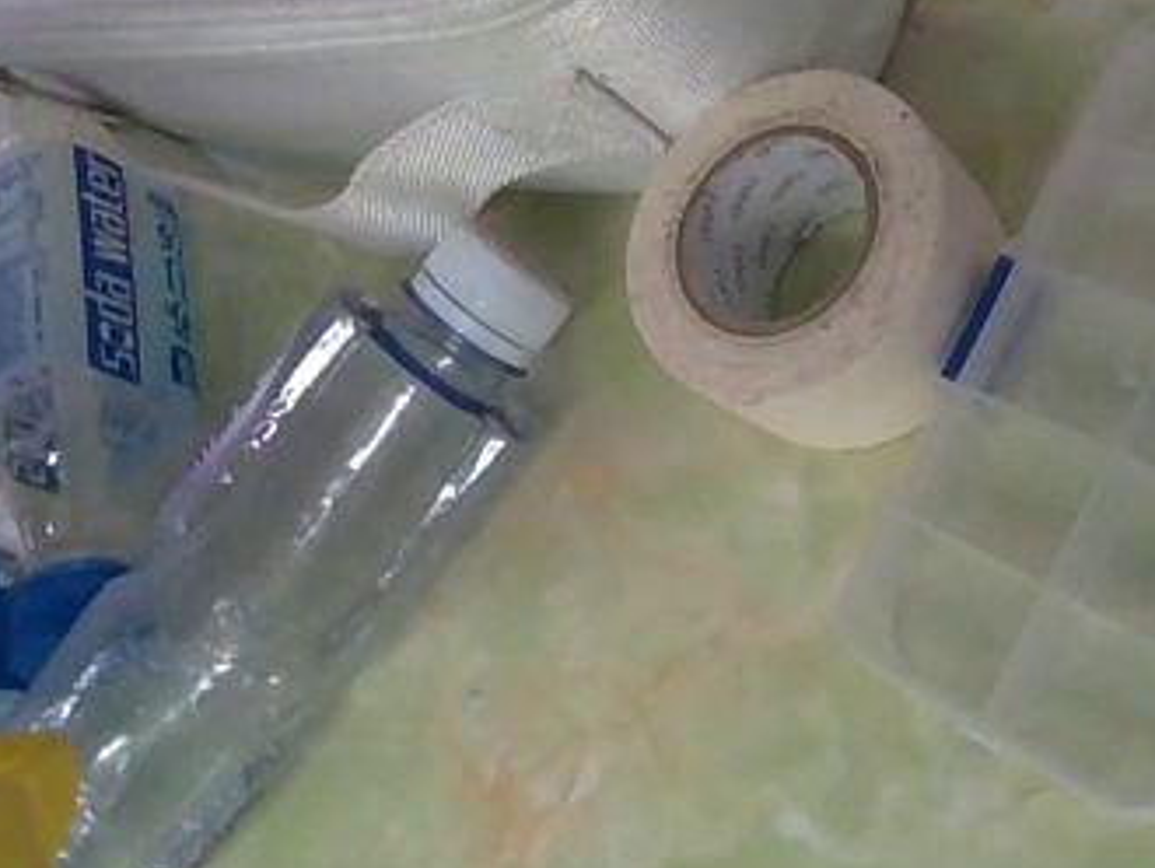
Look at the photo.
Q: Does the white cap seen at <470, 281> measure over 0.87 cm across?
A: yes
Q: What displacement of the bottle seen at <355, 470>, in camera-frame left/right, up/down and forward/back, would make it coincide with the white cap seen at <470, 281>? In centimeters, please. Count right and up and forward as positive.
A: [2.2, 3.8, 0.9]
